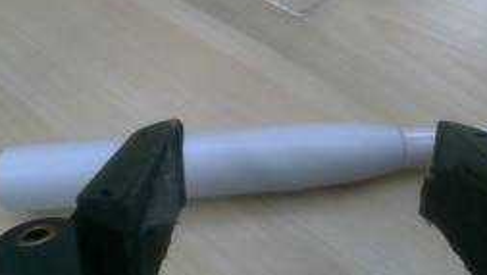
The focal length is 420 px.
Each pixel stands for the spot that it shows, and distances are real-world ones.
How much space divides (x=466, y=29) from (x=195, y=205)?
0.163 metres

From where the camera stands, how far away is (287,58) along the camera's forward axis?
207mm

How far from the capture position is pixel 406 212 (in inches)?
6.32

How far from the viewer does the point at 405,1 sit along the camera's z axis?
0.222 metres

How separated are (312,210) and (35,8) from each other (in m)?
0.193

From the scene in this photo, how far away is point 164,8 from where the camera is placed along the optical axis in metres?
0.233

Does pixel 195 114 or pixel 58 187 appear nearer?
pixel 58 187

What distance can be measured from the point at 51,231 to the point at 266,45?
0.164 metres

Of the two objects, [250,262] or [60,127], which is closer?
[250,262]

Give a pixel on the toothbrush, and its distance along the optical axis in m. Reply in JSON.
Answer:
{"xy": [247, 158], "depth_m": 0.158}

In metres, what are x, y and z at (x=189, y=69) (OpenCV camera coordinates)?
(-0.026, -0.034, 0.208)

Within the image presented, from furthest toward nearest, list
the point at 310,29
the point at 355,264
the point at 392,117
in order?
the point at 310,29 → the point at 392,117 → the point at 355,264

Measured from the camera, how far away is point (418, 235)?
0.511ft

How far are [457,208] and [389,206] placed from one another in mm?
78

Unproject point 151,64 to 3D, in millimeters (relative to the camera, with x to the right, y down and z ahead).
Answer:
(-46, -37, 212)

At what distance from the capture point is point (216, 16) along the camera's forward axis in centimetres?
22.7

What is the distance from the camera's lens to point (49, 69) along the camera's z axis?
0.215 m

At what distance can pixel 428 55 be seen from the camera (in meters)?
0.201
